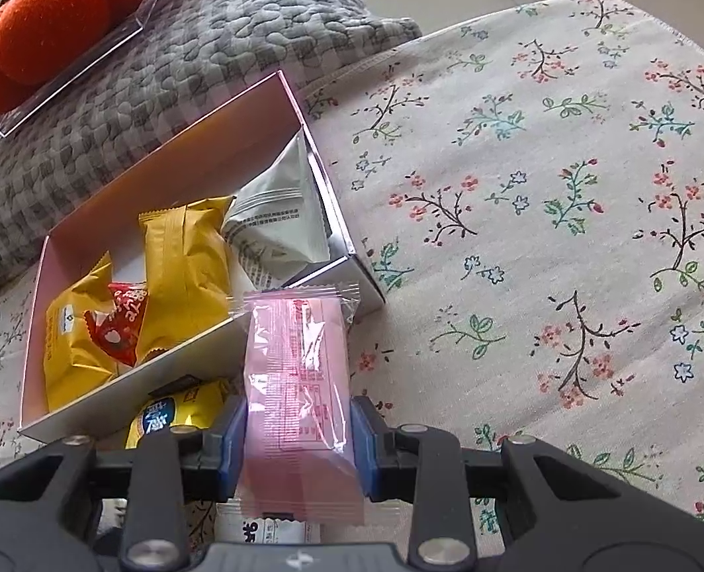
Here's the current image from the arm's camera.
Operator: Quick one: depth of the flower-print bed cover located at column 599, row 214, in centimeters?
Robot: 23.5 cm
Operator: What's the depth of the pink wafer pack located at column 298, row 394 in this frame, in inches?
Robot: 5.4 in
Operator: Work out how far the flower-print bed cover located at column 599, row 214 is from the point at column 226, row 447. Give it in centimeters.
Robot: 22.0 cm
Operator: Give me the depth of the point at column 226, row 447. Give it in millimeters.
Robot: 99 mm
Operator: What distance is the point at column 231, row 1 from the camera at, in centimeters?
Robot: 40.7 cm
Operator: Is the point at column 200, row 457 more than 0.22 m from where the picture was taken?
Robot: no
